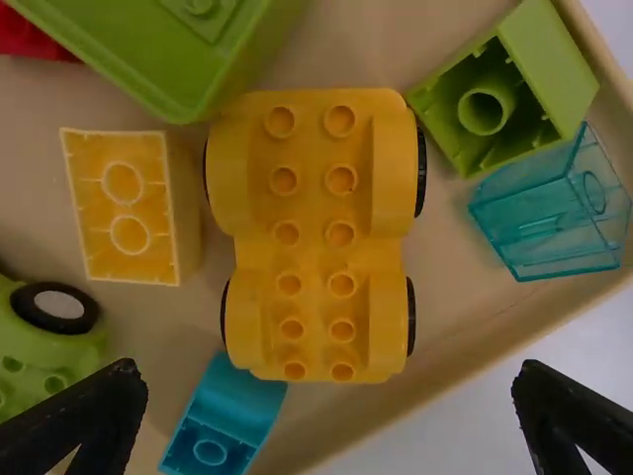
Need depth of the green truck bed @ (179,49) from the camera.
about 97 mm
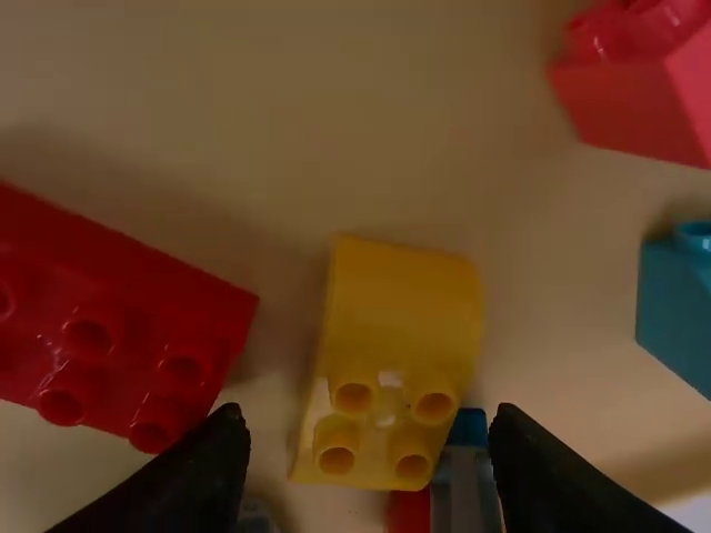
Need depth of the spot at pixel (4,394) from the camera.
about 78 mm
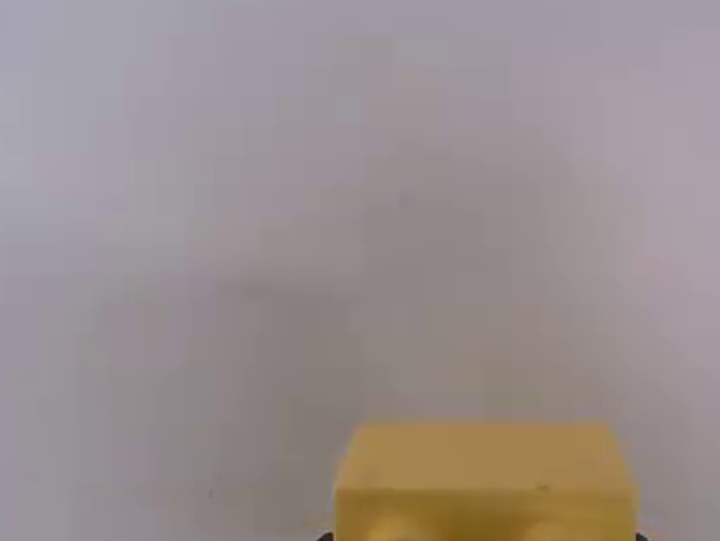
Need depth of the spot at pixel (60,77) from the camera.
about 140 mm
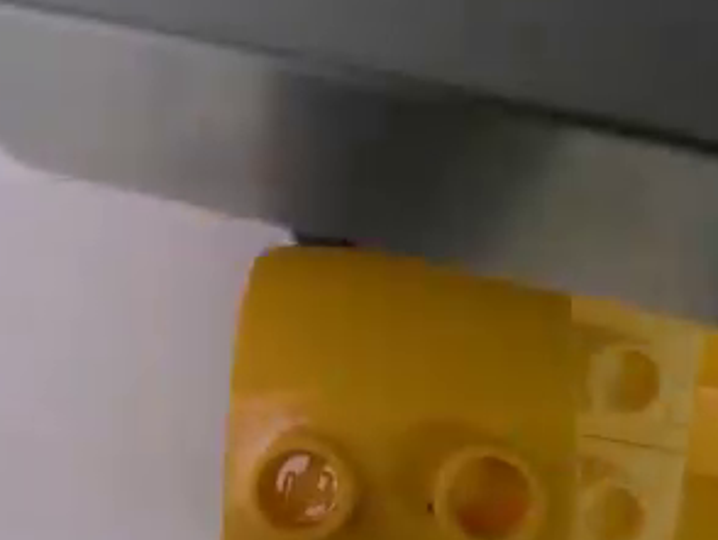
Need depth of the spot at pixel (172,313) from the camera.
about 164 mm
